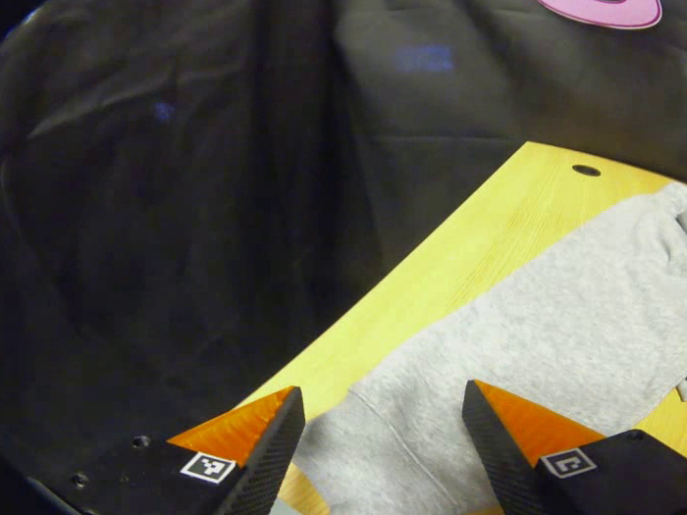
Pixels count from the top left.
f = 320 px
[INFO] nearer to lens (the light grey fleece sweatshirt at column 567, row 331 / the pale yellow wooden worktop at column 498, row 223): The light grey fleece sweatshirt.
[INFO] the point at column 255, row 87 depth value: 41.9 cm.
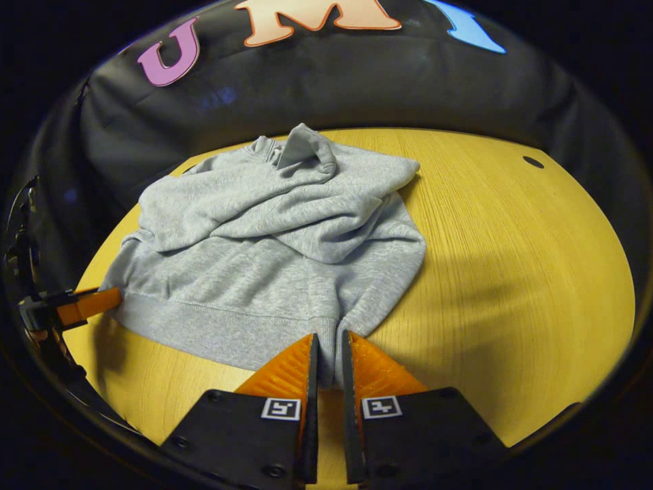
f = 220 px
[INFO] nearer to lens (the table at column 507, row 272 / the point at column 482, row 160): The table at column 507, row 272.
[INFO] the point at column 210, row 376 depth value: 13.2 cm.
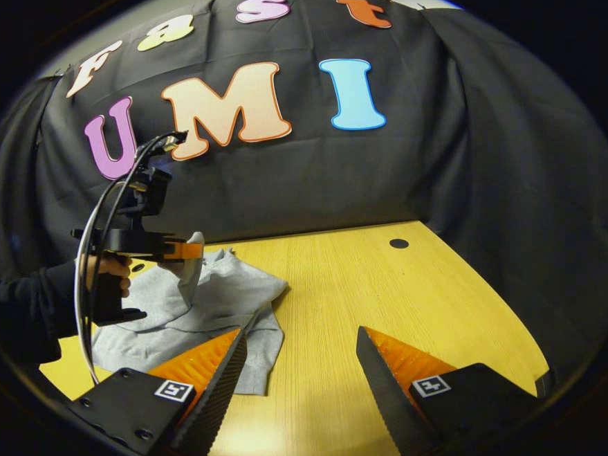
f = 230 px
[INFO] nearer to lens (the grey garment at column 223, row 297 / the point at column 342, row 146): The grey garment at column 223, row 297.
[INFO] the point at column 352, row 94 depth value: 64.1 cm.
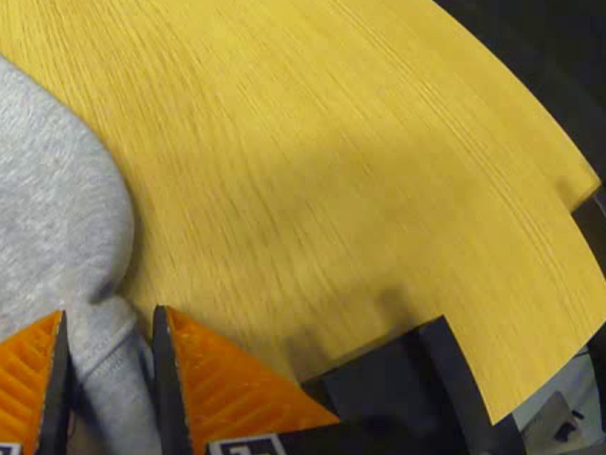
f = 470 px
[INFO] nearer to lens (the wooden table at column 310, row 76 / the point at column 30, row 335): The point at column 30, row 335.
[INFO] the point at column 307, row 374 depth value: 16.9 cm.
